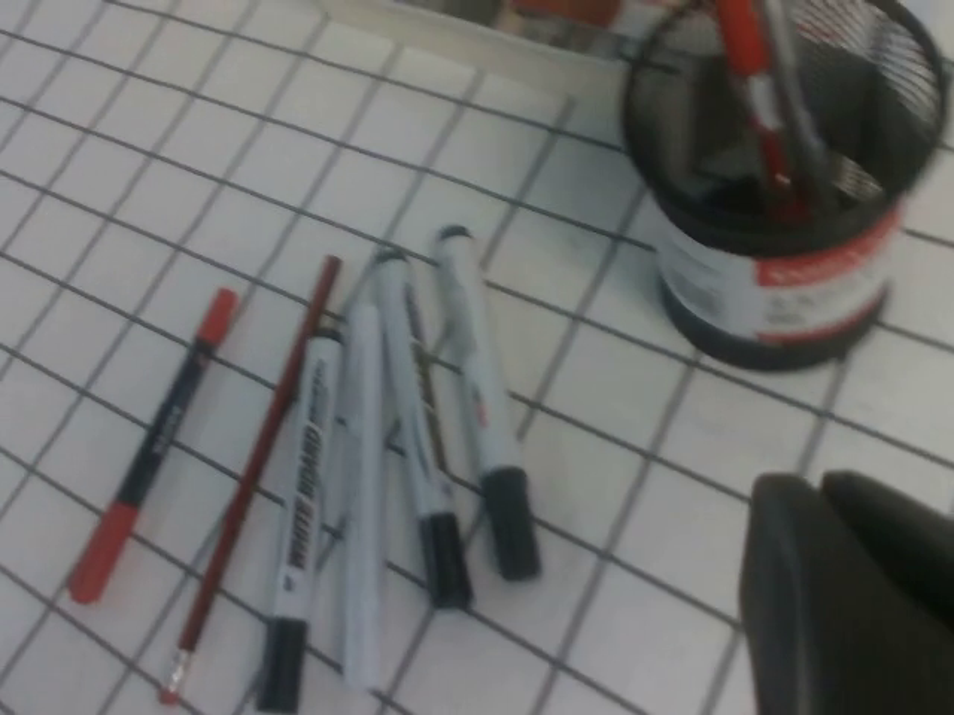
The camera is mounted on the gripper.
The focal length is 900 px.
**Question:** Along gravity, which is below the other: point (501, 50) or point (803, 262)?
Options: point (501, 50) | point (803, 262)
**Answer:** point (501, 50)

